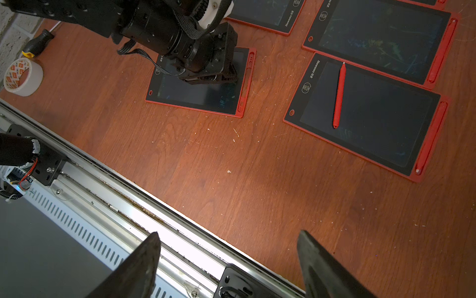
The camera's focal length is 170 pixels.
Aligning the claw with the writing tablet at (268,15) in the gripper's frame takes 7.2 cm right and 16.2 cm up.
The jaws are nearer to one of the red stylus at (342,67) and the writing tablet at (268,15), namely the red stylus.
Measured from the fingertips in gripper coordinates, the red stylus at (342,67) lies 19.9 cm right, 7.3 cm up and 27.0 cm forward.
